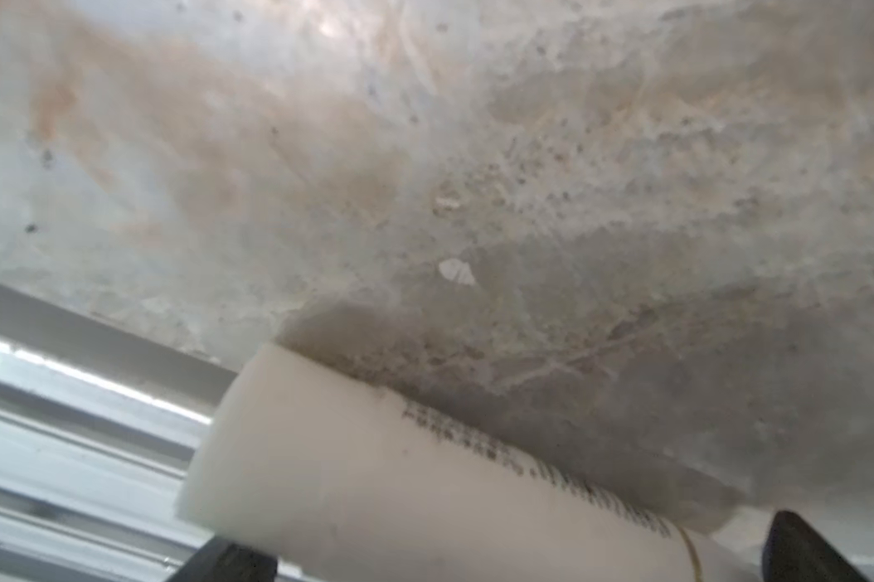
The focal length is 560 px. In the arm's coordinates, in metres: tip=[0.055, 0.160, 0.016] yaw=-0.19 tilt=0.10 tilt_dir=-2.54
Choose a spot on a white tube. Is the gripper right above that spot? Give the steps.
White tube: pixel (444, 492)
Spot straight below the gripper: (502, 489)
Gap right in the image ≈ -0.007 m
Gap up in the image ≈ 0.023 m
Image right, in the arm's axes = (cos(yaw), sin(yaw)) = (cos(-0.19), sin(-0.19)) = (0.982, -0.189)
Image up, in the arm's axes = (-sin(yaw), cos(yaw)) = (0.189, 0.982)
Move = gap right × image right + gap up × image up = -0.007 × (0.982, -0.189) + 0.023 × (0.189, 0.982) = (-0.003, 0.024) m
Target = tip + move = (0.055, 0.160) + (-0.003, 0.024) = (0.052, 0.184) m
Length of the move = √((-0.003)² + 0.024²) = 0.024 m
Lined up (within 0.02 m)? 0.024 ≥ 0.02, so no
